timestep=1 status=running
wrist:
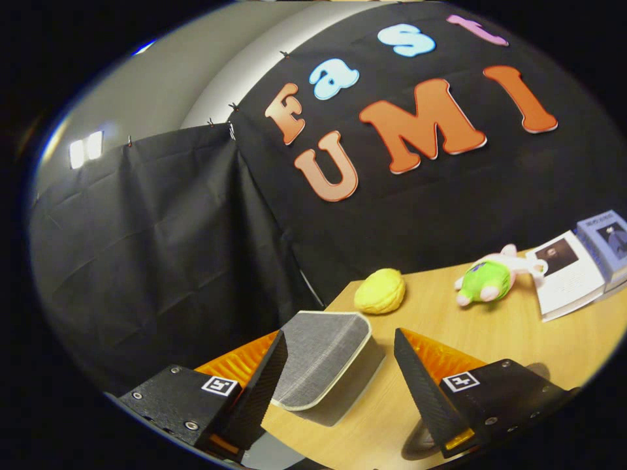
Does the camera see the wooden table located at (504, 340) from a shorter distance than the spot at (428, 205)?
yes

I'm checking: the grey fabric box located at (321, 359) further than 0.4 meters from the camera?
no

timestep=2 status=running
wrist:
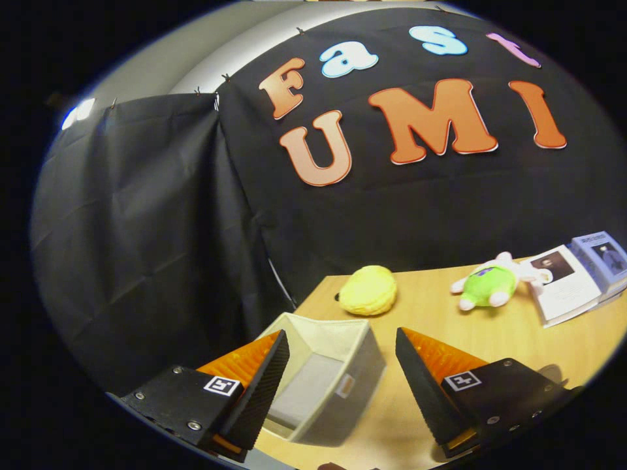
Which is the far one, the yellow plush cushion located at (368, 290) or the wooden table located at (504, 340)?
the yellow plush cushion

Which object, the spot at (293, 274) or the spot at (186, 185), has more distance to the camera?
the spot at (293, 274)

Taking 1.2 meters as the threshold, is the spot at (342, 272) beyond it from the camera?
no

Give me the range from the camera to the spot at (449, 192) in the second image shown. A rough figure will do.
0.58 meters

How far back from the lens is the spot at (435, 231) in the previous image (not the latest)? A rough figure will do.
0.69 meters

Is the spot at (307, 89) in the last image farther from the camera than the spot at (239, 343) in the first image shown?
no

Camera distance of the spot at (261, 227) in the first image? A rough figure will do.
1.14 meters

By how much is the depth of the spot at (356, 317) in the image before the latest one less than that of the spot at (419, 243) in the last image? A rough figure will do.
0.31 meters

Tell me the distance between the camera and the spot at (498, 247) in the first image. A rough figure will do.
0.54 meters

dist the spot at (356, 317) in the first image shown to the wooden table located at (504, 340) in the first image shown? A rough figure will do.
0.33 meters

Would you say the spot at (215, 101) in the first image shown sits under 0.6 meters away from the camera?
no

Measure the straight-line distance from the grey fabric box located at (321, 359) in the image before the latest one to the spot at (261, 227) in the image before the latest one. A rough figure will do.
0.93 meters

